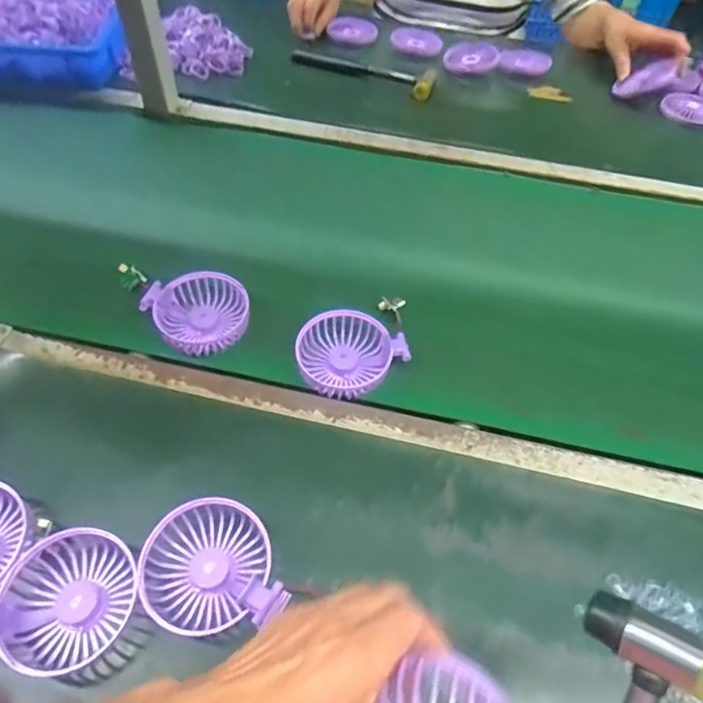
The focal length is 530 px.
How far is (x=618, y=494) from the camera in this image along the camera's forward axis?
43.8 cm

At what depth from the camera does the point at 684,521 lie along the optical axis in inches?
16.60

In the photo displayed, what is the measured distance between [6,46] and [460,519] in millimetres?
873

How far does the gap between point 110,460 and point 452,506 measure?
0.925 feet

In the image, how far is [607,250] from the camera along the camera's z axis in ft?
2.544

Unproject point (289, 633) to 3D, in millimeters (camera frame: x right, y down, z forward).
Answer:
(-30, 135, 252)

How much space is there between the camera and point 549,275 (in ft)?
2.710

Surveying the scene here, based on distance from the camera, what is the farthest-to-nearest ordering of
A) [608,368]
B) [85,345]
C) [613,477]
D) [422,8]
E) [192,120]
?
[422,8] > [192,120] > [608,368] > [85,345] > [613,477]

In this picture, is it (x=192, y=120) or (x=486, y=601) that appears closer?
(x=486, y=601)

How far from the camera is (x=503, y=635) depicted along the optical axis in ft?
1.234

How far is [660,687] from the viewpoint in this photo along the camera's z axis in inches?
8.95

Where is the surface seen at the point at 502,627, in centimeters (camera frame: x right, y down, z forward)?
(10.9, 19.9, 37.9)

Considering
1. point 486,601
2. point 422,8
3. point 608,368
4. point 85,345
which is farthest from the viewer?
point 422,8

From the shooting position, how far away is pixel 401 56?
0.879m

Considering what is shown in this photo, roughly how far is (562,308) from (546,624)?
0.329 m

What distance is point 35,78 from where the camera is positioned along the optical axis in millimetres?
747

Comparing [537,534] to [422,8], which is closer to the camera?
[537,534]

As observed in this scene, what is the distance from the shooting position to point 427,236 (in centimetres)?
84.9

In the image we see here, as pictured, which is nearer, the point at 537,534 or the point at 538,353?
the point at 537,534

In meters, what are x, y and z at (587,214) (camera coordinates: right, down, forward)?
(0.345, -0.200, 0.769)

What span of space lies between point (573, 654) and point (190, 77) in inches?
34.42

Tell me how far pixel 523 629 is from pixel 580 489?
125 millimetres

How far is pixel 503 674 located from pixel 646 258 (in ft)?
2.010
